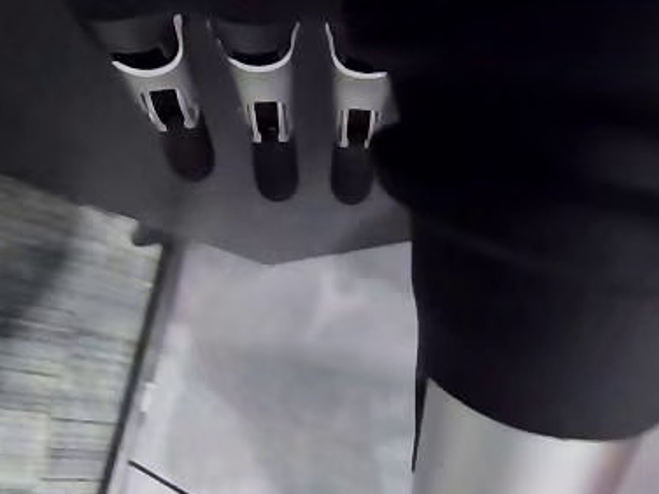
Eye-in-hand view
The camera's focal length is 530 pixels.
distance from camera to the spot at x=262, y=435 = 46cm
the spot at x=107, y=370/the spot at x=440, y=279 closer to camera = the spot at x=440, y=279
the spot at x=442, y=319 camera depth = 6cm
the spot at x=176, y=374 camera range = 66cm
the spot at x=549, y=395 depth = 6cm
the spot at x=20, y=361–the spot at x=440, y=279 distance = 66cm
the spot at x=20, y=361 z distance from camera = 60cm
